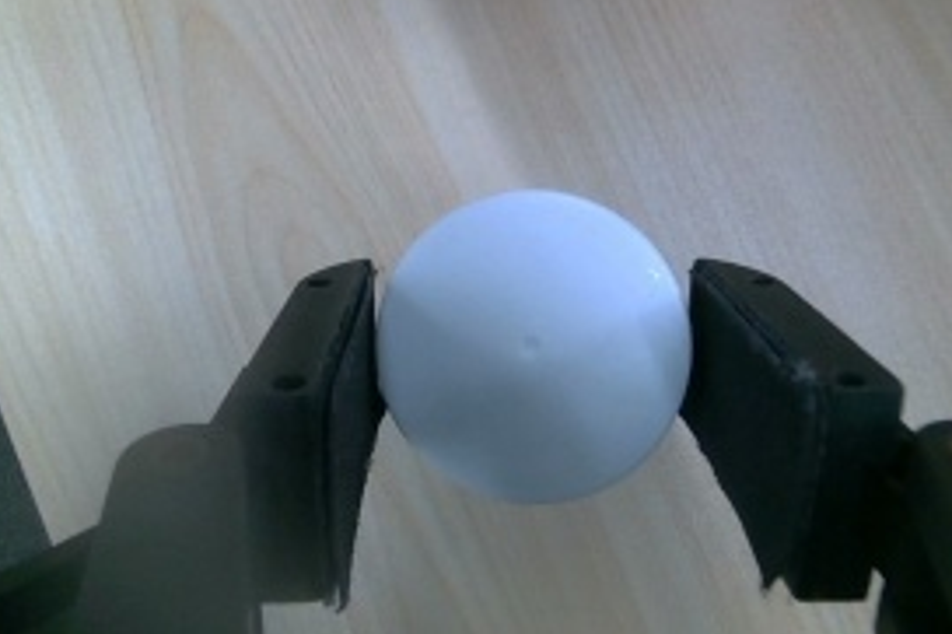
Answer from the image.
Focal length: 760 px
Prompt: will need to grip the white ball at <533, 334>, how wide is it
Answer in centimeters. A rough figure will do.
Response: Just about 4 centimeters.

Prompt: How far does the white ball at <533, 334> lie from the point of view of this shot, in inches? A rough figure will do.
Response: Estimated at 3 inches.

